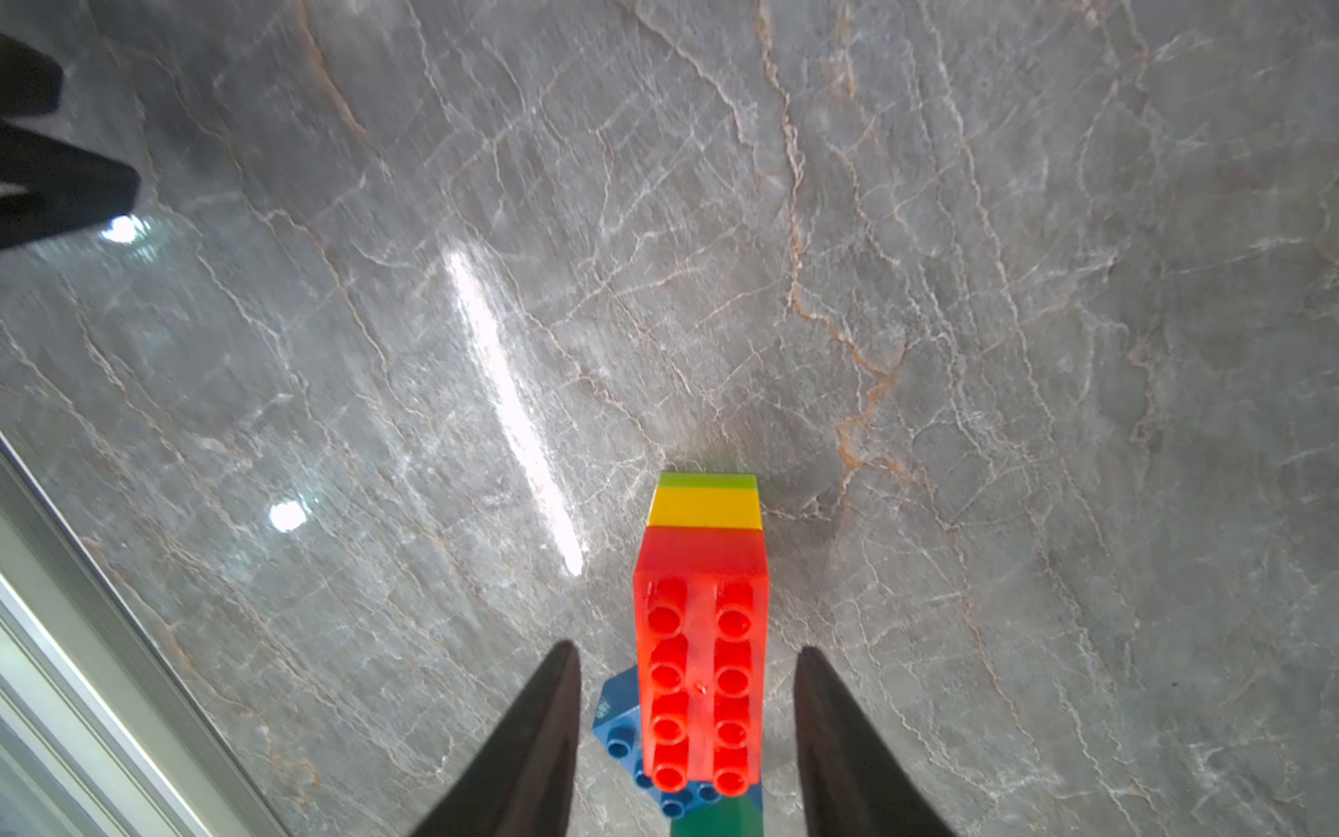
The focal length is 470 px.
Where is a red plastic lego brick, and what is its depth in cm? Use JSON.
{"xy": [699, 579], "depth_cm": 10.9}
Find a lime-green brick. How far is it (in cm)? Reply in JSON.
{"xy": [685, 480], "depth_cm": 14.8}
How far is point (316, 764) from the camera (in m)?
0.207
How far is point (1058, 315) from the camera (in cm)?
13.1
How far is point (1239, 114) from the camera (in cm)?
11.4
